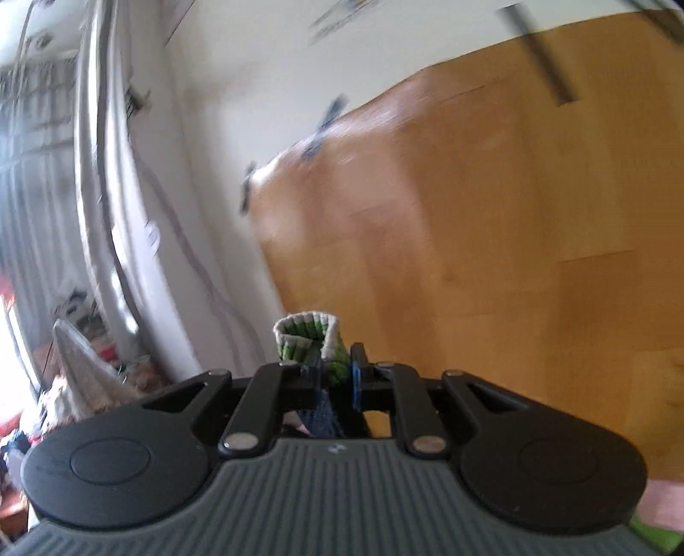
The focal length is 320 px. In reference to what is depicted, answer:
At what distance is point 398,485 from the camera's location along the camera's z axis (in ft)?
0.15

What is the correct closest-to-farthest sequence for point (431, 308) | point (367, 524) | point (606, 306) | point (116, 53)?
1. point (367, 524)
2. point (606, 306)
3. point (431, 308)
4. point (116, 53)

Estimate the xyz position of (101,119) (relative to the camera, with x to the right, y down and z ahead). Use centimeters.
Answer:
(-82.6, -55.9, 77.4)

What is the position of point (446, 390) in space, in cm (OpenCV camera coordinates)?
(3.0, 3.1, 8.1)

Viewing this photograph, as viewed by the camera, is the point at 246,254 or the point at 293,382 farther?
the point at 246,254

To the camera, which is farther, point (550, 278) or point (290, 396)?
point (550, 278)

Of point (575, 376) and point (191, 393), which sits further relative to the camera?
point (575, 376)

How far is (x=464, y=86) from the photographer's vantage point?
29.8 cm

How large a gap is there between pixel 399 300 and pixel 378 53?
43.8cm

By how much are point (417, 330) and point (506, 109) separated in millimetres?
318

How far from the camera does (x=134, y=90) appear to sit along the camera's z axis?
0.70 m

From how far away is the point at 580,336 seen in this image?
0.29 m

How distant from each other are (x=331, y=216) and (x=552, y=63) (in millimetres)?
379

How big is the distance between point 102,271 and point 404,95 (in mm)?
1181

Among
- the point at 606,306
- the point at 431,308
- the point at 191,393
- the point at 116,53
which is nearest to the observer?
the point at 191,393

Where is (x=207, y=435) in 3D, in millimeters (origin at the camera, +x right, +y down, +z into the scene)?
(-30, 36, 62)

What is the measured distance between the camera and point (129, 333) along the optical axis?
1029 mm

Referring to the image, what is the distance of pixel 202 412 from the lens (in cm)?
6.4

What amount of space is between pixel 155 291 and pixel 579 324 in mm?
884

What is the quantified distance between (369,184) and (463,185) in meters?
0.13

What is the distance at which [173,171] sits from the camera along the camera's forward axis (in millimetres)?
774

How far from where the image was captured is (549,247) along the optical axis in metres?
0.30

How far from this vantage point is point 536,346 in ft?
1.11
